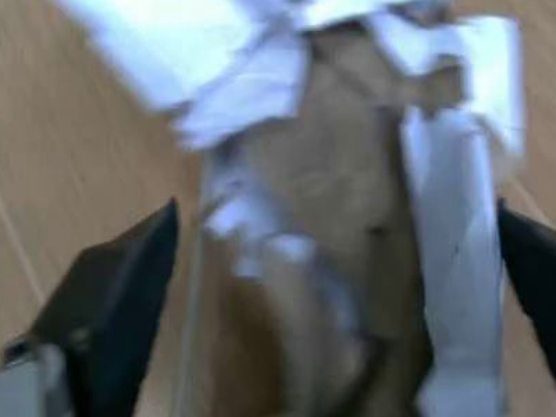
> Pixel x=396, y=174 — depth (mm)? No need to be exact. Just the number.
129
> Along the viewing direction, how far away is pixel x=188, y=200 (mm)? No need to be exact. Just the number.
165
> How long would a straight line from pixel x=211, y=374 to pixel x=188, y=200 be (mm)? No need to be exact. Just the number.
47
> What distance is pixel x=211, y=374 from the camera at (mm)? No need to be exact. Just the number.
151
